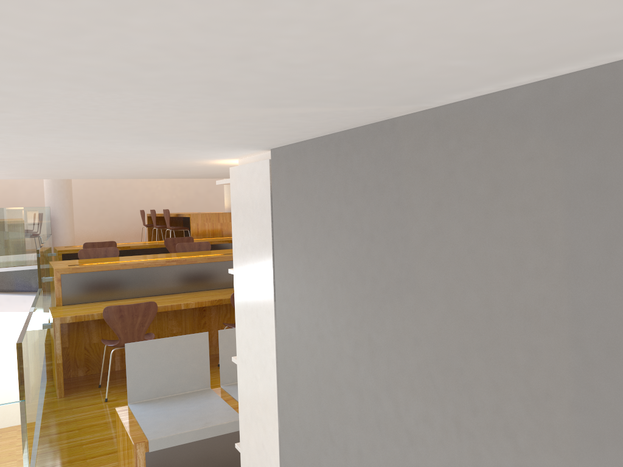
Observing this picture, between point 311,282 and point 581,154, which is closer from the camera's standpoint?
point 581,154

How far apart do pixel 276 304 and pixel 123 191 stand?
34.0ft

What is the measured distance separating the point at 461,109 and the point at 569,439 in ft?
1.76

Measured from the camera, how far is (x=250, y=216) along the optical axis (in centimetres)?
177

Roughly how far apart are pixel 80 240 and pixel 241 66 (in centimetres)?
1116

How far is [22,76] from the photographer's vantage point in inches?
26.2

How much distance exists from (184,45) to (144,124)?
553 mm

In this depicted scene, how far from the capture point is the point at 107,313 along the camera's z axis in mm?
3903

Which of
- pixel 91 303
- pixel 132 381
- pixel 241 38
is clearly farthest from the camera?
pixel 91 303

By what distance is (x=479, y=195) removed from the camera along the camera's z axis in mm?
886

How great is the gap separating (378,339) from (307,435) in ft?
1.59

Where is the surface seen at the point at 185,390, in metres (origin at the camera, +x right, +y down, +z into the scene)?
(-0.71, 0.89, 3.04)

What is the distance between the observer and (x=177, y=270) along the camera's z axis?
494 centimetres

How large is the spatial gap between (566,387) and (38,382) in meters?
3.54

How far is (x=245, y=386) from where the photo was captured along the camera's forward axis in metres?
1.89

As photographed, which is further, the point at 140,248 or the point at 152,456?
the point at 140,248

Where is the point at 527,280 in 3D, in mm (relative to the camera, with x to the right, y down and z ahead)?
(325, 70, 811)

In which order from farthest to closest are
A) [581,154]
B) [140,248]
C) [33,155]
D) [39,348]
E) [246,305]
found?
[140,248] → [39,348] → [246,305] → [33,155] → [581,154]

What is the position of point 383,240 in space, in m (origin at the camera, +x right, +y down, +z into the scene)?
(0.15, 0.01, 1.13)

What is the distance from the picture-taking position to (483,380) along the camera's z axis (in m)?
0.90

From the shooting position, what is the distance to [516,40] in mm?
573

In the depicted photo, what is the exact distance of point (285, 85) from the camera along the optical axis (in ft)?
2.48

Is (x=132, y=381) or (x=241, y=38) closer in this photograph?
(x=241, y=38)
